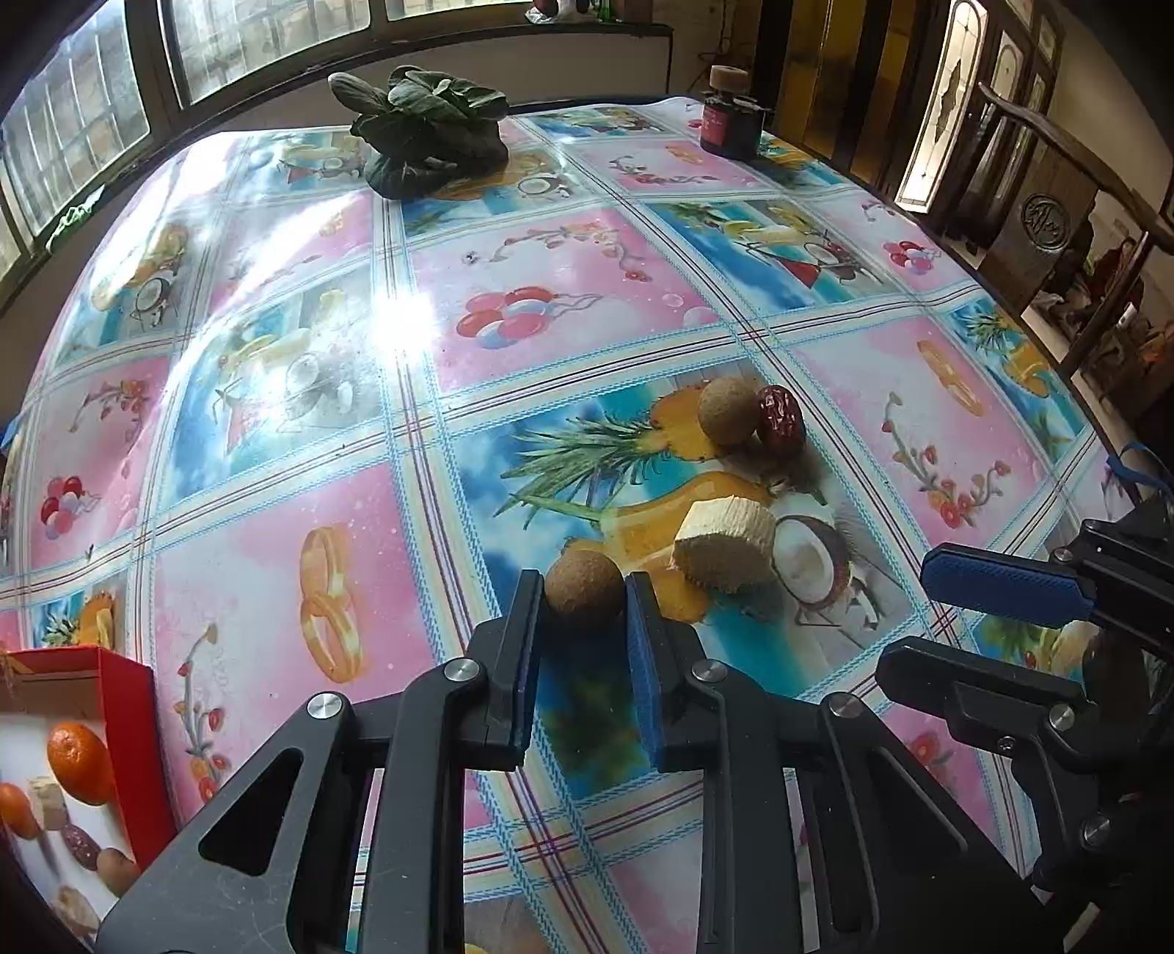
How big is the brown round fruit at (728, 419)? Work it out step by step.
Actual size ≈ 2.4 cm
Endpoints: (728, 376), (728, 445)
Size in pixels = 445 - 376 = 69 px
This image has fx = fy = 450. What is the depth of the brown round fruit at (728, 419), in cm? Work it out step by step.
Depth = focal length · actual size / size in pixels = 450 · 2.4 / 69 = 15.7 cm
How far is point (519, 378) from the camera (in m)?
0.171
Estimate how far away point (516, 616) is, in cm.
9.8
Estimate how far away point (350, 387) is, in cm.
17.0
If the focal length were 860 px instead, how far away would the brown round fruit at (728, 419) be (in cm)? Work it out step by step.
Depth = focal length · actual size / size in pixels = 860 · 2.4 / 69 = 29.9 cm
